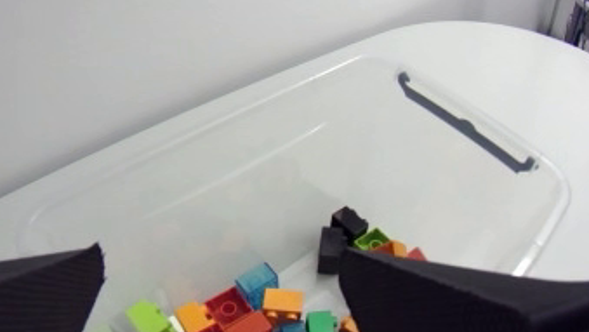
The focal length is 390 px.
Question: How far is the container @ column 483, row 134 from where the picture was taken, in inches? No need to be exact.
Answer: The camera is separated from the container @ column 483, row 134 by 10 in.

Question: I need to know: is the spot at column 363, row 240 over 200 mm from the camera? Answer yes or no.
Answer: yes

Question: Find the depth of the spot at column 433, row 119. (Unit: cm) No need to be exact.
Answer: The spot at column 433, row 119 has a depth from the camera of 28 cm.

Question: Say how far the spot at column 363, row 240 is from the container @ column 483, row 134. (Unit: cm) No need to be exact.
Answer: Taking depth into account, the spot at column 363, row 240 and the container @ column 483, row 134 are 16 cm apart.

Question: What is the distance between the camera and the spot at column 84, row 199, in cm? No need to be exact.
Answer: Measured from the camera, the spot at column 84, row 199 is 20 cm away.

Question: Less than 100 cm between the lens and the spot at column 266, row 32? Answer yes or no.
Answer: yes

